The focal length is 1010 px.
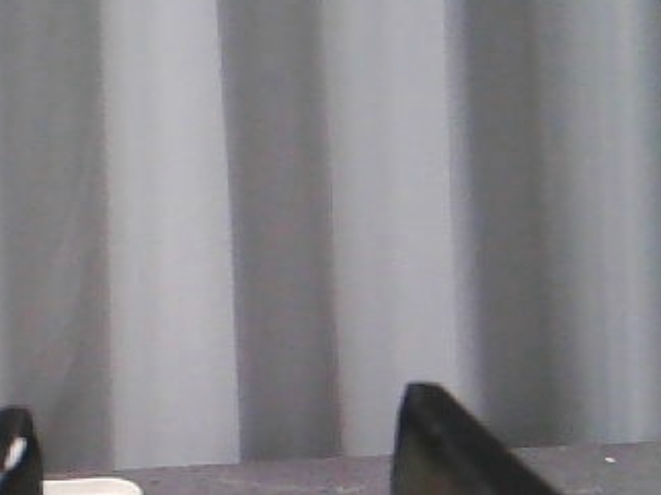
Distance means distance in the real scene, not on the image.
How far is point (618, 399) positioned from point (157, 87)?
417mm

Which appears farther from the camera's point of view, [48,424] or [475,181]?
[48,424]

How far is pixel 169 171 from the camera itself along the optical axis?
2.510 ft

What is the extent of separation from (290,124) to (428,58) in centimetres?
11.2

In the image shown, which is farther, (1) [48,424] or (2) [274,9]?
(1) [48,424]

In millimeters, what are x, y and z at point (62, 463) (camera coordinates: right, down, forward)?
(-220, 178, 823)

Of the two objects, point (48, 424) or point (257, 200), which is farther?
point (48, 424)

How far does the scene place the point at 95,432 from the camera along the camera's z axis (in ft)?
2.70

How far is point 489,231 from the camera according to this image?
2.543 feet

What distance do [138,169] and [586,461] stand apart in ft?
1.27

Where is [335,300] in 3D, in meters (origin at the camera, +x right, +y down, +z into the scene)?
(0.004, 0.041, 0.797)

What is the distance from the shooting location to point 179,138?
2.479 ft

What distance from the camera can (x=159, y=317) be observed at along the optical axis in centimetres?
79.4

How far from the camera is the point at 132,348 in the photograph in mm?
807

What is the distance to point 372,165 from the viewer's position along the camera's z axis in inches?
30.13

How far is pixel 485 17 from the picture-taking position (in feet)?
2.44

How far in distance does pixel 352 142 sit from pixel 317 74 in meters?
0.06

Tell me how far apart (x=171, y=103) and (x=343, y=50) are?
135 millimetres

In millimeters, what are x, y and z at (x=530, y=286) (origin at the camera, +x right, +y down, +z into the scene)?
(150, 29, 799)

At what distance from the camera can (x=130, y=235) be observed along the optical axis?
788 mm

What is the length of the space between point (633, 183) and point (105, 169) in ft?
1.29
